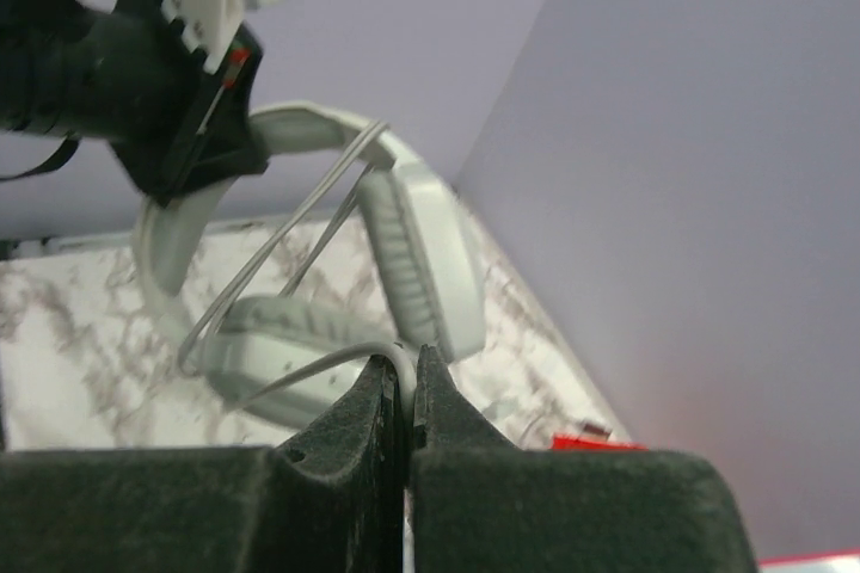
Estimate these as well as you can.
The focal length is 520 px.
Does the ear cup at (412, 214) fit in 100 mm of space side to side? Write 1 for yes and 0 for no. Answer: 1
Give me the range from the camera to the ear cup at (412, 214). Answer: 26 cm
